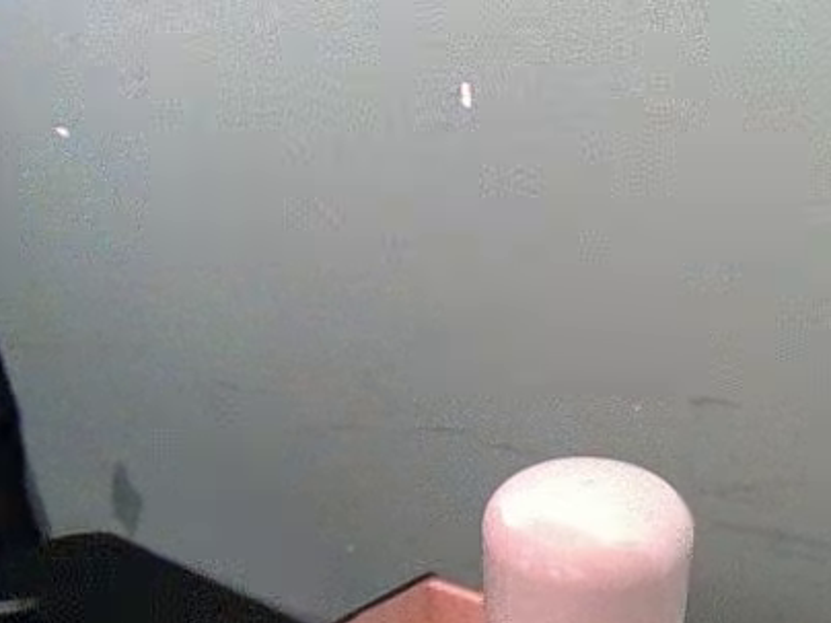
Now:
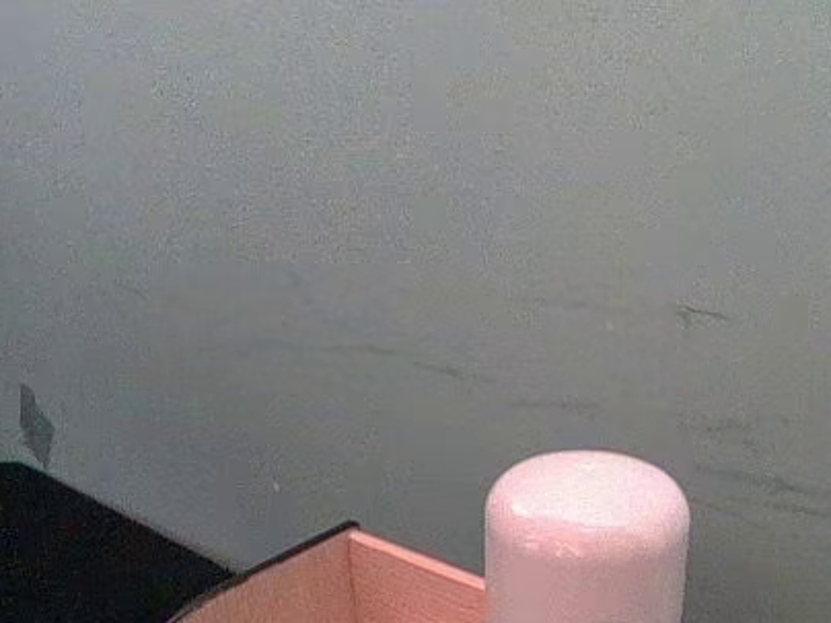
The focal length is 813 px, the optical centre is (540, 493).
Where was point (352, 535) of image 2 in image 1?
[432, 583]
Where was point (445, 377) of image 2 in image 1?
[500, 453]
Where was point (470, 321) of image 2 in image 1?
[521, 408]
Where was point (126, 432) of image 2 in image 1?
[212, 504]
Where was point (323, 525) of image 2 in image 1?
[391, 580]
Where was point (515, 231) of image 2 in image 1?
[557, 338]
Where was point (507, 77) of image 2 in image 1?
[550, 222]
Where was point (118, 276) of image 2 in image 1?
[213, 371]
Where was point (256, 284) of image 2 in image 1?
[337, 378]
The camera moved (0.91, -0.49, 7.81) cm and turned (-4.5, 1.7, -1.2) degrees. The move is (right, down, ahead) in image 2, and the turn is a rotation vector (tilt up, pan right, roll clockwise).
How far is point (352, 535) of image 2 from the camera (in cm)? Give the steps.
Match in image 1: (432, 583)
Lens distortion: small
Without the rotation = (432, 583) rotated by (4.5, -1.7, 1.2) degrees = (407, 517)
Parallax in x = 407 - 352 = 55 px
Pixels from centre = 407 - 540 = -133 px
Depth = (focal length * move right - pixels from centre * move ahead) / parallax = (813 * 0.91 - (-133) * 7.81) / 55 = (739.83 - (-1038.73)) / 55 = 1778.56 / 55 = 32.3 cm
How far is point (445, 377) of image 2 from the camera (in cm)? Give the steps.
Match in image 1: (500, 453)
Lens distortion: small
Without the rotation = (500, 453) rotated by (4.5, -1.7, 1.2) degrees = (477, 387)
Parallax in x = 477 - 445 = 32 px
Pixels from centre = 477 - 540 = -63 px
Depth = (focal length * move right - pixels from centre * move ahead) / parallax = (813 * 0.91 - (-63) * 7.81) / 32 = (739.83 - (-492.03)) / 32 = 1231.86 / 32 = 38.5 cm
